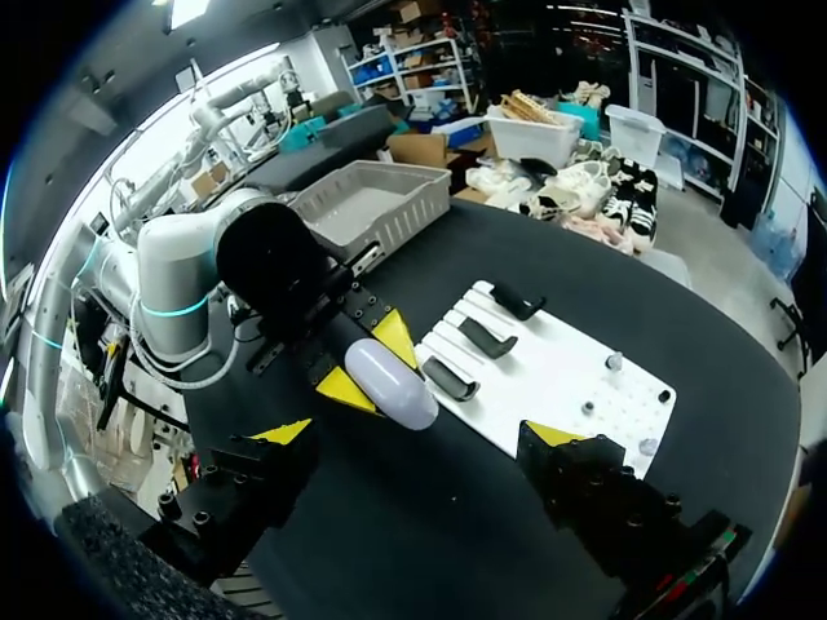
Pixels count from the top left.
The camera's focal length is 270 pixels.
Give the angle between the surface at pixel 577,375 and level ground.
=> 0°
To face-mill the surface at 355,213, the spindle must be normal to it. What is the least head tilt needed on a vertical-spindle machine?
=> 1°
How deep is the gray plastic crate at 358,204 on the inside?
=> 7.9 centimetres
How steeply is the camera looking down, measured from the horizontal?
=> 49°
